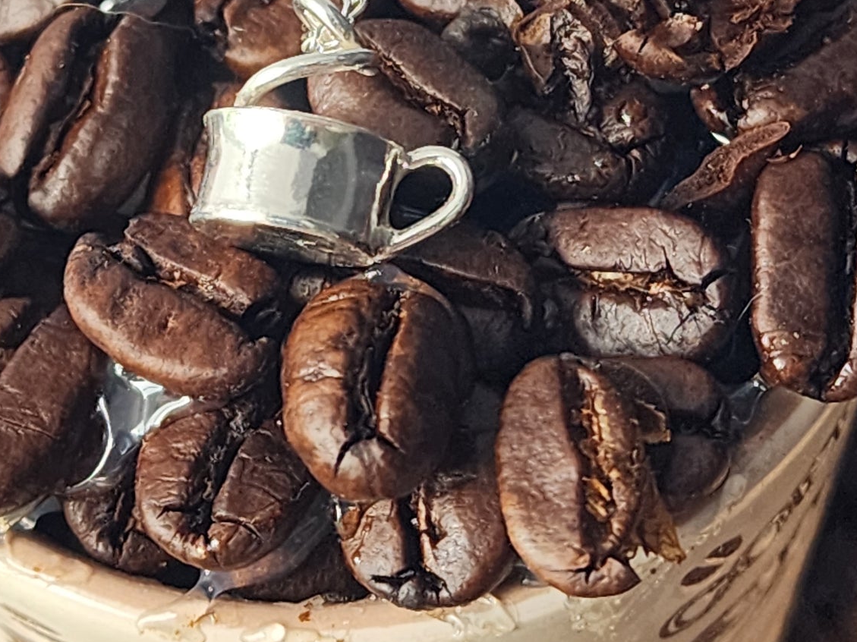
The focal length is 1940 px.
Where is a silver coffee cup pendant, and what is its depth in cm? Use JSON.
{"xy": [314, 174], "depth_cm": 10.4}
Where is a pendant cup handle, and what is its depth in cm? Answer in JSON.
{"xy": [442, 212], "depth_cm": 10.4}
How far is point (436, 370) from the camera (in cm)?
9.8
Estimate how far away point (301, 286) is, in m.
0.107
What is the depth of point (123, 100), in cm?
10.9
